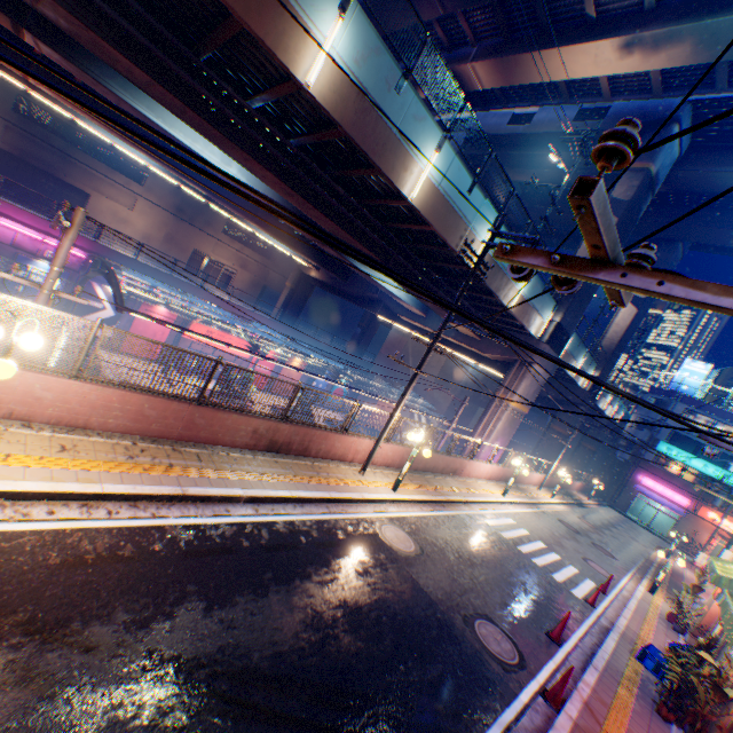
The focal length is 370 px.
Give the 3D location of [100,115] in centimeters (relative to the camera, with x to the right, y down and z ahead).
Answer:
(-146, -138, 201)

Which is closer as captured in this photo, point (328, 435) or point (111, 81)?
point (328, 435)

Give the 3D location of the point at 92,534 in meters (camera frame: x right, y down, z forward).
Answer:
(-4.20, 2.57, 5.61)

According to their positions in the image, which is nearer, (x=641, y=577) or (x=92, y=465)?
(x=92, y=465)

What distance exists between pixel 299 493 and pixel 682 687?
34.2 feet

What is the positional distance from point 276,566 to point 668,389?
54444 millimetres

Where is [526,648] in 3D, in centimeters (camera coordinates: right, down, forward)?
(372, 657, 852)

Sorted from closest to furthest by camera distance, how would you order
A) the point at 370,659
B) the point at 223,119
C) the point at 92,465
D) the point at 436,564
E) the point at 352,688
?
the point at 352,688 → the point at 370,659 → the point at 92,465 → the point at 436,564 → the point at 223,119

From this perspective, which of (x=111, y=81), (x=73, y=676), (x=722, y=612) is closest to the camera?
(x=73, y=676)

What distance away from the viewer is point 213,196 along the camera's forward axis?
27141 millimetres

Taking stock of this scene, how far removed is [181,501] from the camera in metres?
7.24

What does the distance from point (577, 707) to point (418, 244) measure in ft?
52.7

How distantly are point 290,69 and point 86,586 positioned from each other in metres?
11.4

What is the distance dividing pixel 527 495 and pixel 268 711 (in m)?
23.4

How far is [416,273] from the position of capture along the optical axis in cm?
1923

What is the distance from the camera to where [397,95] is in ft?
36.9

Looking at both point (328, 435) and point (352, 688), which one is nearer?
point (352, 688)

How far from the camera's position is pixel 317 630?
239 inches

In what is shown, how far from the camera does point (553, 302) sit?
77.2ft

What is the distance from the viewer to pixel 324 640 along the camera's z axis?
594 cm

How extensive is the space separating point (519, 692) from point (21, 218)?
31829 millimetres

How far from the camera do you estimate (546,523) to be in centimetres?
2061

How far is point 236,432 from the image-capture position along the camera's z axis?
9.76m
